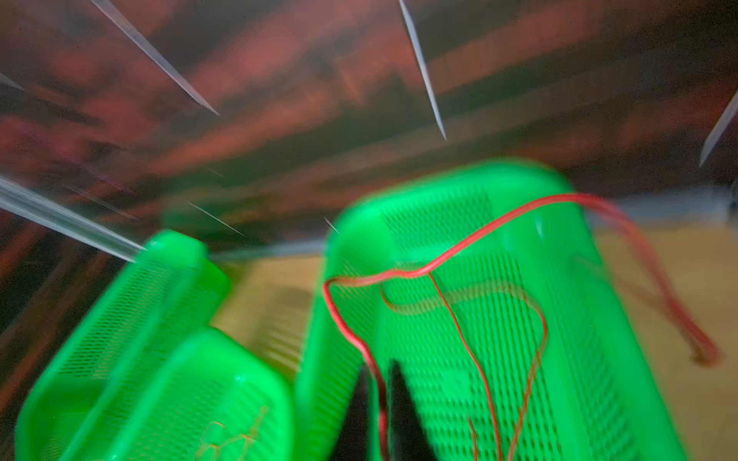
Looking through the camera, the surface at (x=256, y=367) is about 0.276 m away.
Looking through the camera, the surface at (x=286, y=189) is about 0.382 m away.
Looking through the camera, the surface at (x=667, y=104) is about 0.215 m away.
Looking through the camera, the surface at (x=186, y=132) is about 0.316 m away.
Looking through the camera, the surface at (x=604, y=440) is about 0.176 m away.
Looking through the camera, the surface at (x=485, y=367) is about 0.270 m away.
